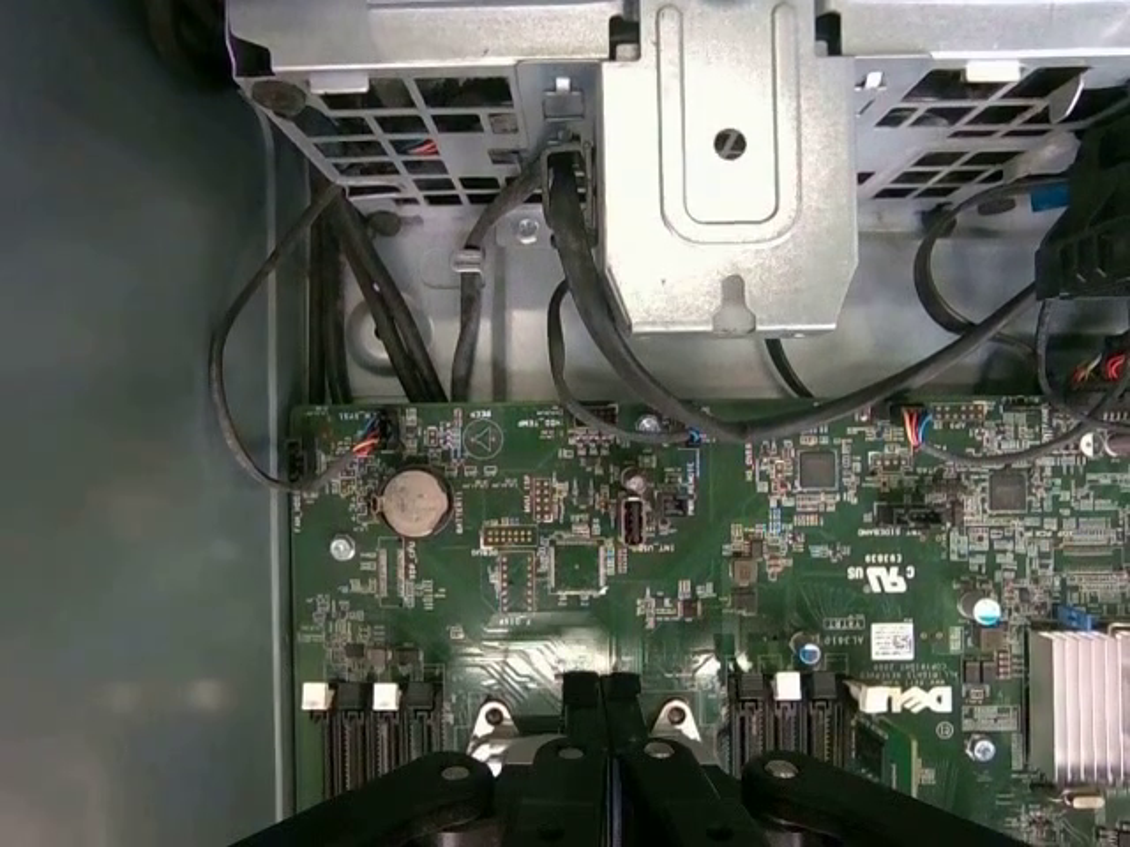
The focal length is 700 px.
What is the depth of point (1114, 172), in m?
0.15
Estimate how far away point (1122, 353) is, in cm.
20.4
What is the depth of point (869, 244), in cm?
22.8
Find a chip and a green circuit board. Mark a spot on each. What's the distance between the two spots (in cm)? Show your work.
Chip: pixel (818, 463), depth ≈ 21.4 cm
Green circuit board: pixel (680, 565), depth ≈ 21.4 cm
Difference in the image plane ≈ 5.2 cm
Depth difference = 21.4 − 21.4 = 0.0 cm
Distance = √(difference in the image plane² + depth difference²) = √(5.2² + 0.0²) = 5.2 cm
